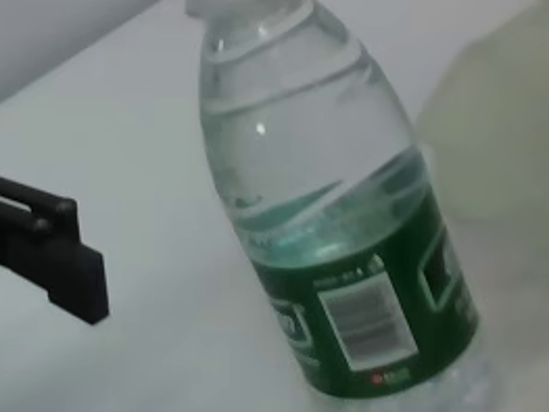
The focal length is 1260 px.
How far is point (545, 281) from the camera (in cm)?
45.2
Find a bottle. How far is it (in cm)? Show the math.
Position in the image: (349, 260)
Opposite edges: (228, 216), (416, 141)
Size in the image = √((416 - 228)² + (216 - 141)²) = 202 px
True size ≈ 5.8 cm
Distance from the camera = focal length · true size / size in the image = 1260 · 5.8 / 202 = 36.2 cm
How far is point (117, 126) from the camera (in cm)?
74.7
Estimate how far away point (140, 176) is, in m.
0.676
